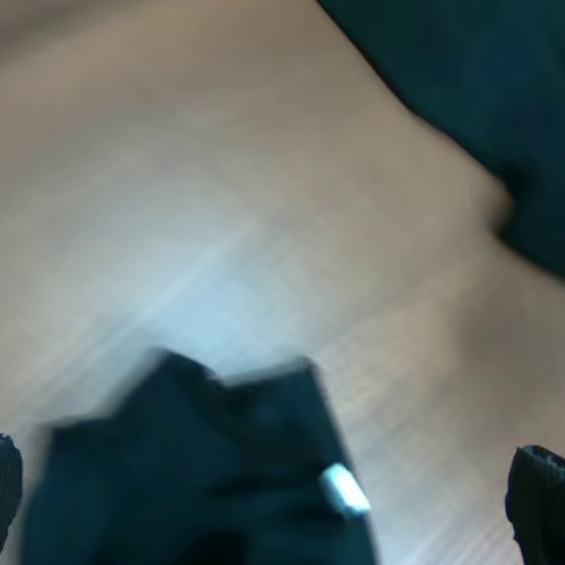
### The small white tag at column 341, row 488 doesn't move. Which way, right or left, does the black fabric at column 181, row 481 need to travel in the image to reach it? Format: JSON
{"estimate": "right"}

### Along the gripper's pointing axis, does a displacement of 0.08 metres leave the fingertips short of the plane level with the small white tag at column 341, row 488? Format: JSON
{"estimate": true}

